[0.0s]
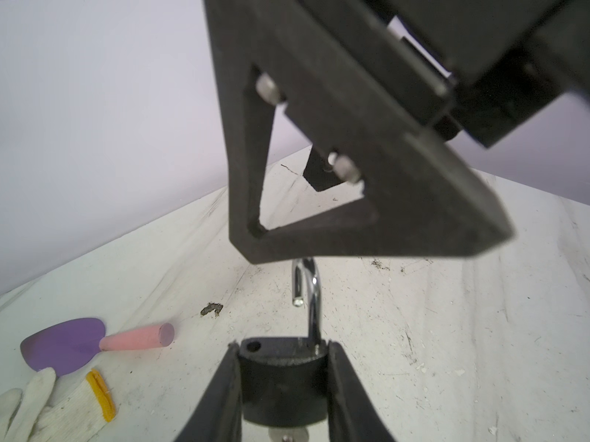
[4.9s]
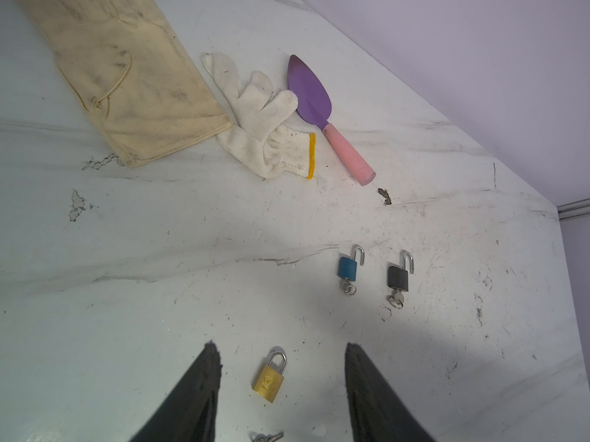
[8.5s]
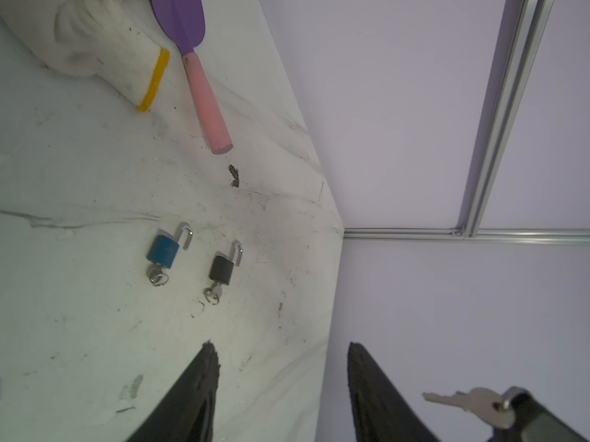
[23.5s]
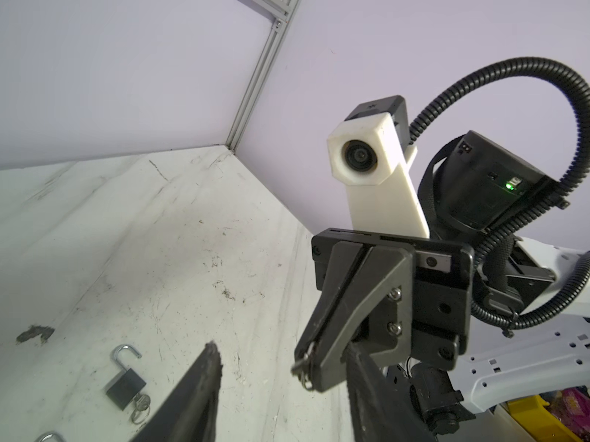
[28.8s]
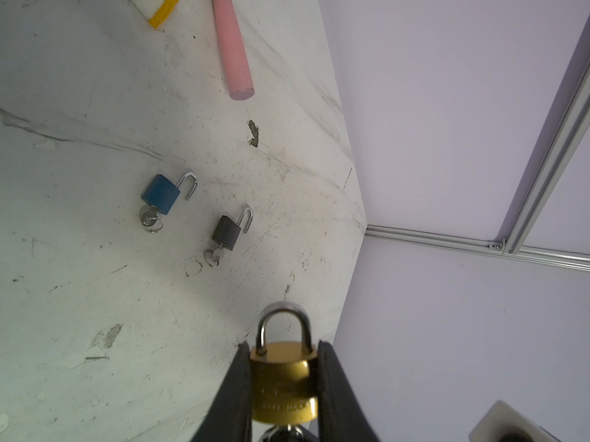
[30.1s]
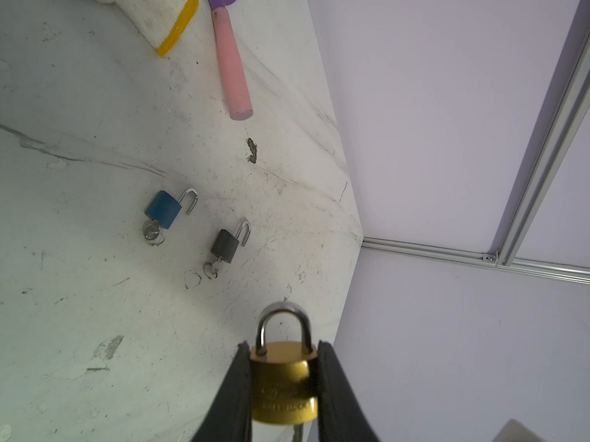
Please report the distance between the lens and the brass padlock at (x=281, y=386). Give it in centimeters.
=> 7.3 cm.
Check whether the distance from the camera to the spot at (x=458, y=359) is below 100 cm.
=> Yes.
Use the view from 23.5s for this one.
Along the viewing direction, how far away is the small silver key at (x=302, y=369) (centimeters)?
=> 11.3 cm.
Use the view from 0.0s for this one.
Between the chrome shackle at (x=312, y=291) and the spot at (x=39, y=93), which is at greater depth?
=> The spot at (x=39, y=93).
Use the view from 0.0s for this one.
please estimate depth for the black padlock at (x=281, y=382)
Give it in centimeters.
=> 8.7 cm.
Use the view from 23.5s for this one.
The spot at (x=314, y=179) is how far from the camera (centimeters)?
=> 76.7 cm.
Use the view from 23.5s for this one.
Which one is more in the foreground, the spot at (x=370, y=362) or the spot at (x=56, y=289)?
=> The spot at (x=370, y=362).
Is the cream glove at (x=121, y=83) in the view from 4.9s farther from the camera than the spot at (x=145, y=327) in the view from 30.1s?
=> Yes.
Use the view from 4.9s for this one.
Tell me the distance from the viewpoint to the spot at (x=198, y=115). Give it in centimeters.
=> 29.6 cm.
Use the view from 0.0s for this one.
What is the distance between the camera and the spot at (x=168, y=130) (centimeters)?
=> 48.6 cm.
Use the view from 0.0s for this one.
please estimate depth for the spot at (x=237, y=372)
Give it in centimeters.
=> 8.1 cm.
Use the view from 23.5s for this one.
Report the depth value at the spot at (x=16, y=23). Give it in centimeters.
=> 31.3 cm.
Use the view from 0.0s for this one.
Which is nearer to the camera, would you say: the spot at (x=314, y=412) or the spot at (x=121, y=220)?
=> The spot at (x=314, y=412).
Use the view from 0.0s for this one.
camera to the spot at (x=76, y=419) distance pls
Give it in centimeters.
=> 26.2 cm.
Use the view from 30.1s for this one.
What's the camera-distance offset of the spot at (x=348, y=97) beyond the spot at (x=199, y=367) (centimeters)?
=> 25.3 cm.
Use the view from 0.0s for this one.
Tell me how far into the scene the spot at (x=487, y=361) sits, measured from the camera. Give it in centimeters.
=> 28.0 cm.
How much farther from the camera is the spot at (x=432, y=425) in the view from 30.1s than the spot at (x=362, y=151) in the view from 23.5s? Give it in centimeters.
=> 46.3 cm.
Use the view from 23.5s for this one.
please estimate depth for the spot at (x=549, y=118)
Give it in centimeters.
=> 50.2 cm.
